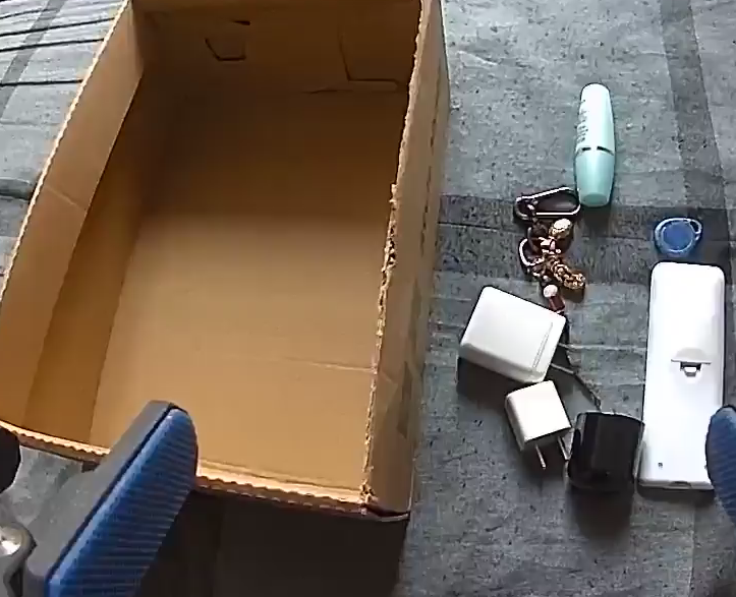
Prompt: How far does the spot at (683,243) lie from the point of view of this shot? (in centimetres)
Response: 35.4 centimetres

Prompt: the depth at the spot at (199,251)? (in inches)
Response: 16.4 inches

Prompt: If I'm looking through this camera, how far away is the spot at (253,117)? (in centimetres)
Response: 44.9 centimetres

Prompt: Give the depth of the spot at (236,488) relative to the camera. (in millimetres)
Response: 244 millimetres

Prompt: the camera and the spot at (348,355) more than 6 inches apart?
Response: yes

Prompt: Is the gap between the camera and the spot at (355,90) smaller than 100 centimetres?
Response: yes

